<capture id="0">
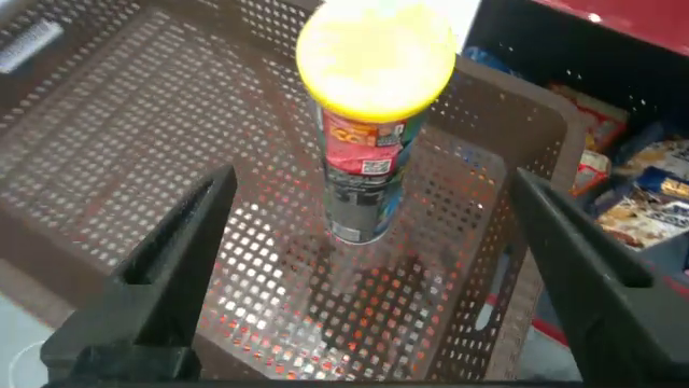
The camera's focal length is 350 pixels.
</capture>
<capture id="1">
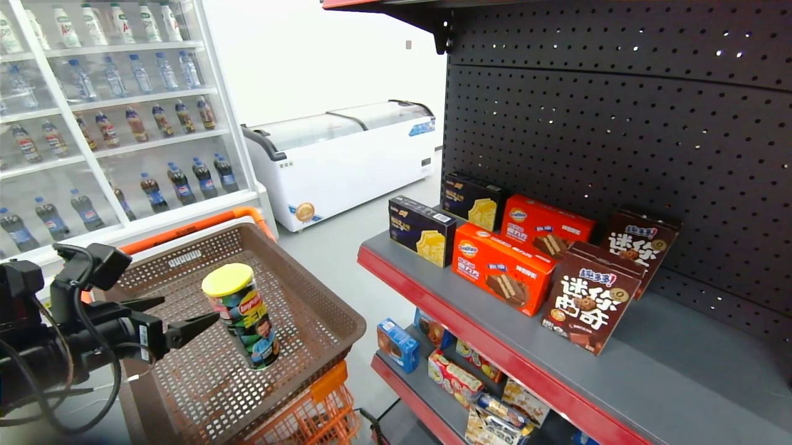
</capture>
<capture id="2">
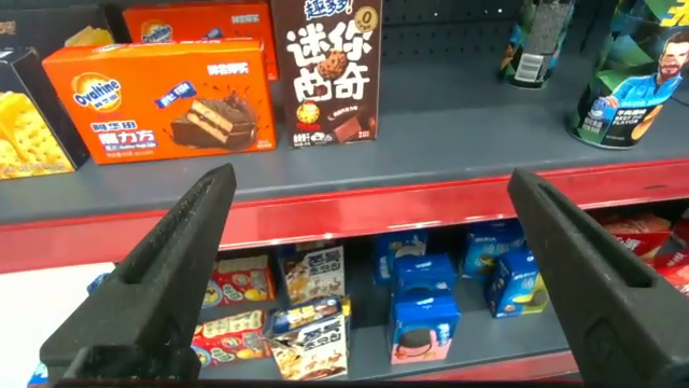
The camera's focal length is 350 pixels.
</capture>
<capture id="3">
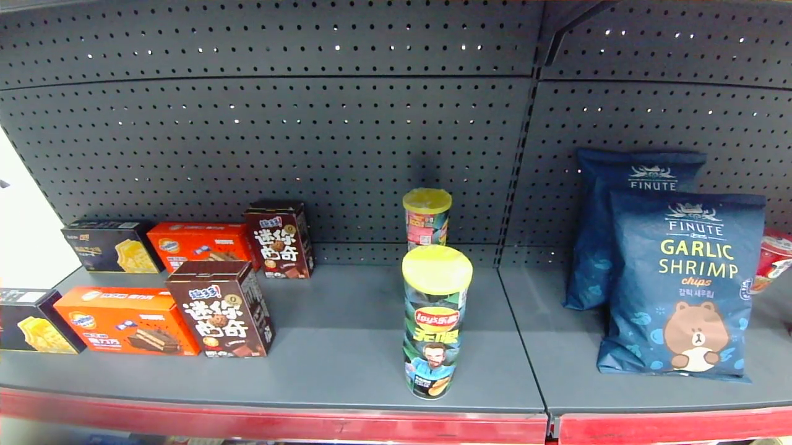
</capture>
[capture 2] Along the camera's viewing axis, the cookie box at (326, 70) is 31.6 cm out.
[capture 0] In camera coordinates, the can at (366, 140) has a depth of 18.5 cm.
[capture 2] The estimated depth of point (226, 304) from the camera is 66.2 cm.
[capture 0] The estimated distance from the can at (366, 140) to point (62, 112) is 39.5 cm.
